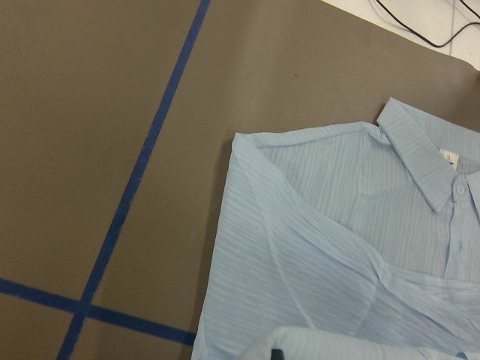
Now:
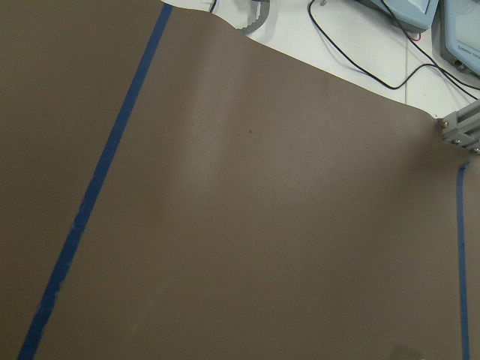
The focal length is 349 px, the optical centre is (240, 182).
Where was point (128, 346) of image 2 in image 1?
[189, 246]
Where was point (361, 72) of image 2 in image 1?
[405, 30]
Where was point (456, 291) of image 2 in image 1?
out of view
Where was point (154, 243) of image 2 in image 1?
[210, 165]
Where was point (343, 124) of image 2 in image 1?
[385, 71]
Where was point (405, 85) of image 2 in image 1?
[450, 43]
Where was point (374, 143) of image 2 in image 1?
[414, 91]
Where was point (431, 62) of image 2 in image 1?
[479, 20]
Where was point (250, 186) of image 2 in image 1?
[295, 123]
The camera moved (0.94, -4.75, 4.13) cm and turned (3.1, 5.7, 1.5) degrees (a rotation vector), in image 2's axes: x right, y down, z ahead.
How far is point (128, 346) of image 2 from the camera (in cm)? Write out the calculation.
In image 1: (189, 246)
Lens distortion: small
Corrected for the turn = (189, 246) rotated by (-3.1, -5.7, -1.5) degrees = (154, 269)
Parallax in y = 269 - 346 = -77 px
Pixels from centre = 269 - 182 = 87 px
Depth = (focal length * move down - pixels from centre * move ahead) / parallax = (349 * (-4.75) - 87 * 4.13) / (-77) = (-1657.75 - 359.31) / (-77) = -2017.06 / (-77) = 26.2 cm
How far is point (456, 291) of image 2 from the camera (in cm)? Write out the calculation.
In image 1: out of view, so can't triangulate
Estimated depth ≈ 37.8 cm
